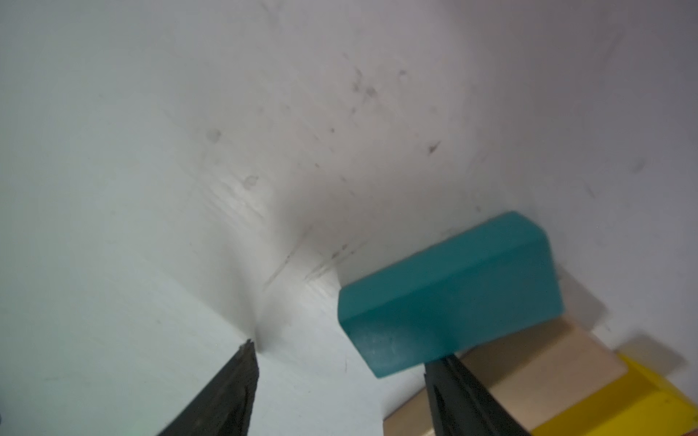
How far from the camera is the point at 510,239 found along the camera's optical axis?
62mm

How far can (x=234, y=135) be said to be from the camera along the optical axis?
0.212 ft

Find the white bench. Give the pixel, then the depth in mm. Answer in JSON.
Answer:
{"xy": [189, 151], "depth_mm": 67}

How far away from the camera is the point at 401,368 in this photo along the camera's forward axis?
0.251 feet

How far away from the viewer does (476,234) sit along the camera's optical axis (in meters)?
0.070

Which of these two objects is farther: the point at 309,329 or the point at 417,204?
the point at 309,329

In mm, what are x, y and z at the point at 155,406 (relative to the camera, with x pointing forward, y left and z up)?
(113, 88, -83)

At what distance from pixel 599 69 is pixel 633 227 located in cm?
4.6

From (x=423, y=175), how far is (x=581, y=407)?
0.349 ft

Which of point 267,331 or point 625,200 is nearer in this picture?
point 625,200

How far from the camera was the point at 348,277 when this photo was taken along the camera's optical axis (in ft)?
0.268

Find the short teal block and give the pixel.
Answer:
(449, 294)

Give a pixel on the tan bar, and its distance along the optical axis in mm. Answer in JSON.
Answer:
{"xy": [528, 362], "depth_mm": 72}

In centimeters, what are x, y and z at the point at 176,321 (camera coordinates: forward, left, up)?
(9.2, 6.4, -3.8)

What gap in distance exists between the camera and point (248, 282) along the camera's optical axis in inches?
3.32

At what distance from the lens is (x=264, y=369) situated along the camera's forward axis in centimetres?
10.1

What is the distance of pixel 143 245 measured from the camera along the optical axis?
0.258 ft

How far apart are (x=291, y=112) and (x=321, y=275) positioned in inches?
1.90

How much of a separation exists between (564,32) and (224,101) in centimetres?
8.0
